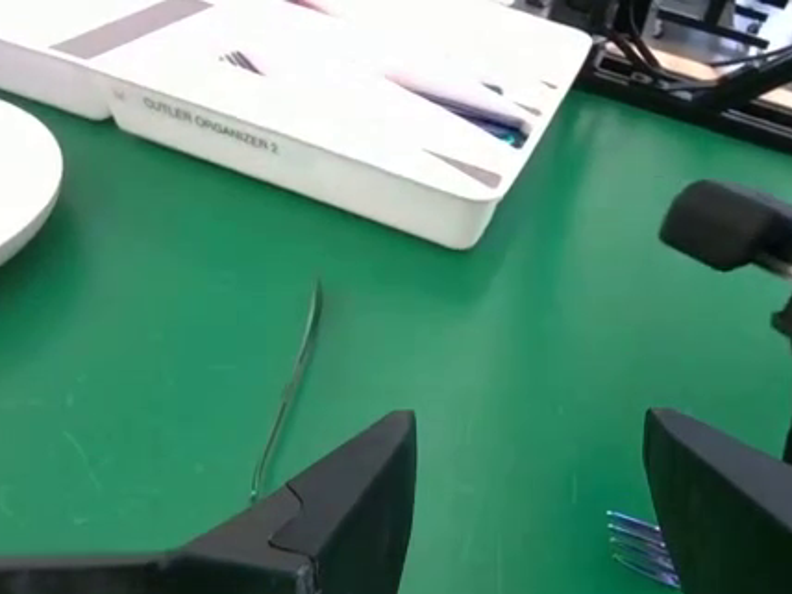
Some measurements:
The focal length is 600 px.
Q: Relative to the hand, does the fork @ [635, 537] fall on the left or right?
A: The lateral correction needed for the fork @ [635, 537] is to the right.
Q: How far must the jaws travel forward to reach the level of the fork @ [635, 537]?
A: Ignoring sideways offset, the fork @ [635, 537] is ahead of the fingertips along the gripper's pointing direction by 4.3 inches.
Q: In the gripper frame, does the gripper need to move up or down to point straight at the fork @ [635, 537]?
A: To aim directly at the fork @ [635, 537], the end effector must shift, in its own frame, down.
